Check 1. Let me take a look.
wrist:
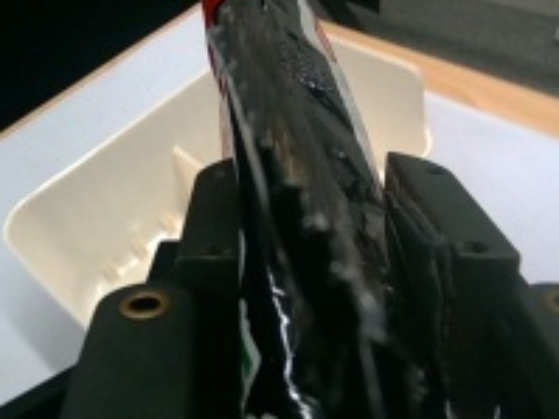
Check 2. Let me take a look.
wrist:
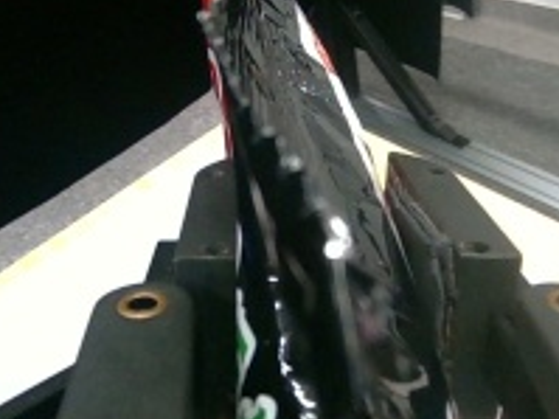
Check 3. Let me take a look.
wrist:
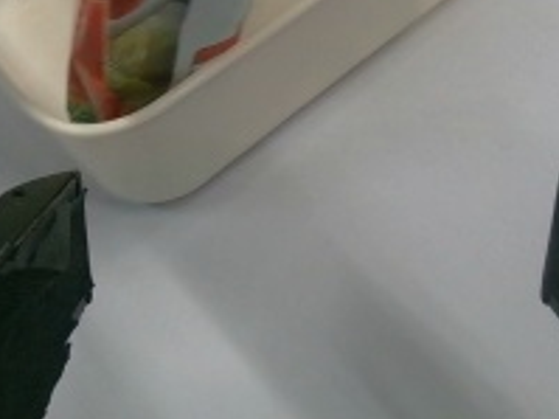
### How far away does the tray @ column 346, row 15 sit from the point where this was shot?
Looking through the camera, the tray @ column 346, row 15 is about 160 millimetres away.

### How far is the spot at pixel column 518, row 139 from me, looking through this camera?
The z-distance from the camera to the spot at pixel column 518, row 139 is 179 millimetres.

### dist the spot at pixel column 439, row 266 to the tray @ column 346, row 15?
The distance of the spot at pixel column 439, row 266 from the tray @ column 346, row 15 is about 71 millimetres.

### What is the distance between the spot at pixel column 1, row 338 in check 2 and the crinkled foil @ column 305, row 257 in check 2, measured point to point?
The segment joining the spot at pixel column 1, row 338 in check 2 and the crinkled foil @ column 305, row 257 in check 2 has a length of 405 millimetres.

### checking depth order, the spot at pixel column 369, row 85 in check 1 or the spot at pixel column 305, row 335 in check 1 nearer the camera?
The nearer to the camera, of the spot at pixel column 369, row 85 in check 1 and the spot at pixel column 305, row 335 in check 1, is the spot at pixel column 305, row 335 in check 1.

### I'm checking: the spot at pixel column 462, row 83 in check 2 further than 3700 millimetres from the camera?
No.

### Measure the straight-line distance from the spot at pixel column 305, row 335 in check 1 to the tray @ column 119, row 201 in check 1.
Going straight from the spot at pixel column 305, row 335 in check 1 to the tray @ column 119, row 201 in check 1 covers 329 millimetres.

